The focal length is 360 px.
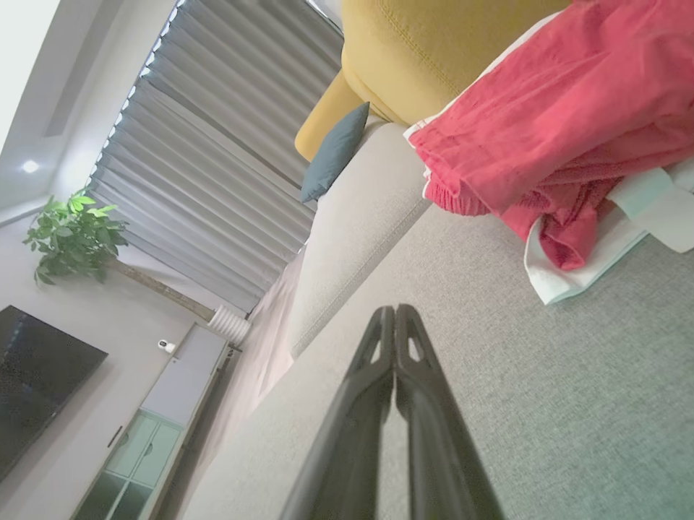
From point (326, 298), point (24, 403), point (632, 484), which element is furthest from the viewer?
point (24, 403)

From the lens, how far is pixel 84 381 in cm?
254.6

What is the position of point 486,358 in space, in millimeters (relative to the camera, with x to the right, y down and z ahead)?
(82, 58, 197)

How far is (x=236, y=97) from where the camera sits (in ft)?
11.732

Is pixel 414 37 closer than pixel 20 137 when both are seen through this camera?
Yes

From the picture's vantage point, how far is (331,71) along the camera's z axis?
3.471m

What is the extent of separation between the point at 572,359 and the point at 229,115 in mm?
3950

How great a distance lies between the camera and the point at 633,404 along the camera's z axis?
0.124 meters

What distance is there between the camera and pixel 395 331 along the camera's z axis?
91 mm

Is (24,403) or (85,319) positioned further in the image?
(85,319)

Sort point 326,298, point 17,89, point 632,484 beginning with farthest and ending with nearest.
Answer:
point 17,89 → point 326,298 → point 632,484

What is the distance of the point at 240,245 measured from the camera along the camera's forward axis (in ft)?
13.591

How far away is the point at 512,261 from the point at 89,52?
13.557 feet

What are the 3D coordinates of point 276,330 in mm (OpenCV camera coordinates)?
(-504, 514, 2631)

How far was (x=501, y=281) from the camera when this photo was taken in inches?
8.82

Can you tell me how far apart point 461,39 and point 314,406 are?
0.494 m

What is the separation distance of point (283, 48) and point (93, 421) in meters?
3.310

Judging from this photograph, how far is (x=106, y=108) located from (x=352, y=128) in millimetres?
3032

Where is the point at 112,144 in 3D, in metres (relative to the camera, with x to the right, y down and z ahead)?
(-2.248, -1.104, 3.775)

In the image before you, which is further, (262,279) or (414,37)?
(262,279)

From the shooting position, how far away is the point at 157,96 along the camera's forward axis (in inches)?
141.77

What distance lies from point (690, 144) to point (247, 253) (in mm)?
4223

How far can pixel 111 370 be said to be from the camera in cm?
279.8
